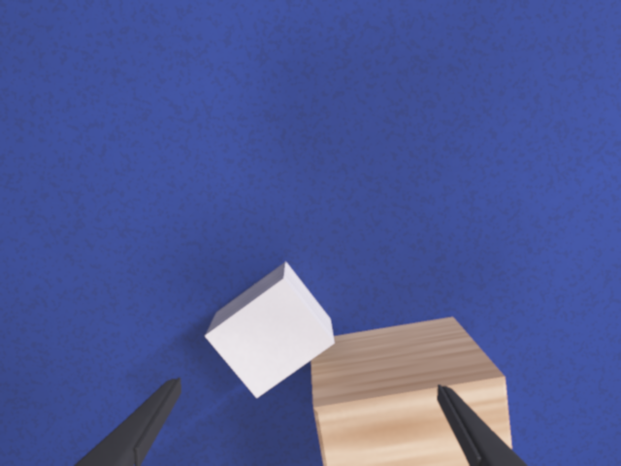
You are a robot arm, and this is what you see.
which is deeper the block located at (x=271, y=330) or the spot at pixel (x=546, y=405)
The spot at pixel (x=546, y=405).

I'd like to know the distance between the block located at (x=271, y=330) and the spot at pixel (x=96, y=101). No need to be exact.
About 12 centimeters, straight-line.

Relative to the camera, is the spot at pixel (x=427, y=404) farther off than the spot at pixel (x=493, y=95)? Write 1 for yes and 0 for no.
0

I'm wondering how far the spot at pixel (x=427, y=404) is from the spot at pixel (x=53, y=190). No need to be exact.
Roughly 17 centimeters in a straight line.

